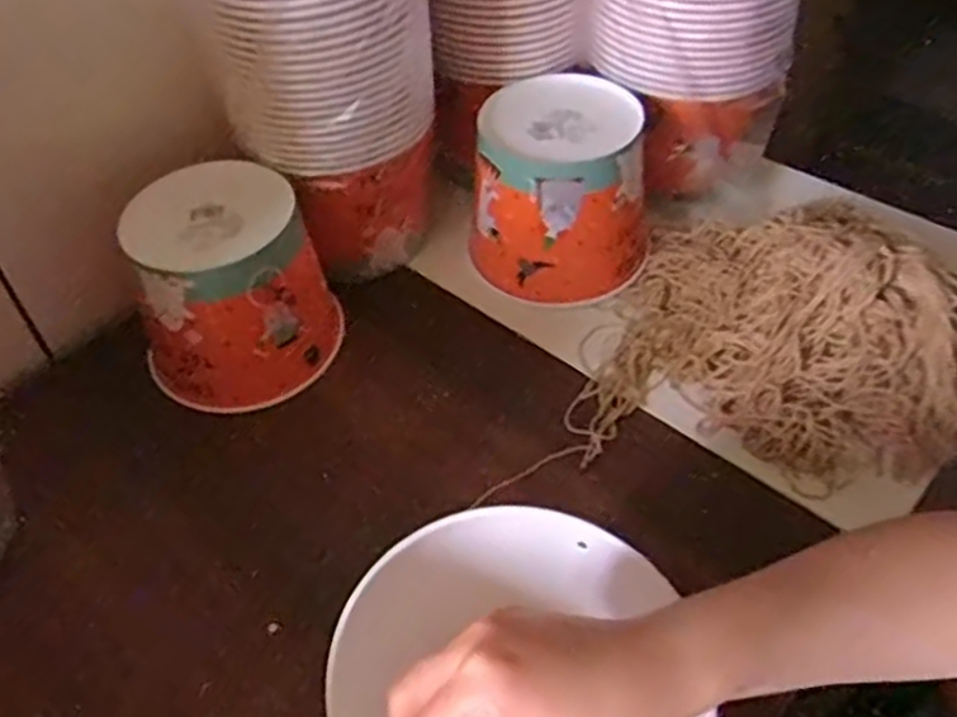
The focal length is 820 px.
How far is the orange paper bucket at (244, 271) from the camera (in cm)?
64.5
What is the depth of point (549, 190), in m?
0.633
